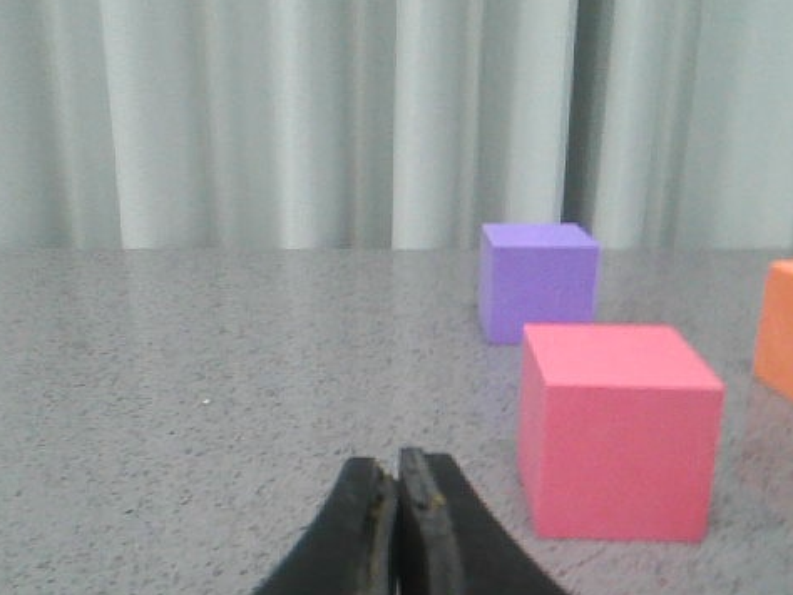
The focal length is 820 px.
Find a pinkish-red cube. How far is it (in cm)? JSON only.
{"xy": [621, 403], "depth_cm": 28.1}
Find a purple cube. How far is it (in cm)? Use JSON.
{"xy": [536, 268], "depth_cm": 47.2}
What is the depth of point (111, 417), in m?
0.393
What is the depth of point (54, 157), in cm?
71.3
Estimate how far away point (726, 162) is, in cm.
71.9
